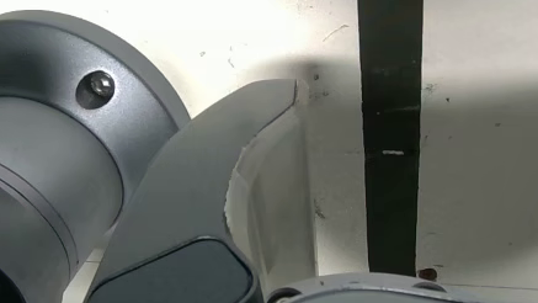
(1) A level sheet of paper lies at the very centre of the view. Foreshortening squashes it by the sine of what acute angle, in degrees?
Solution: 53
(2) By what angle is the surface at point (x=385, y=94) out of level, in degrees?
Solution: 0
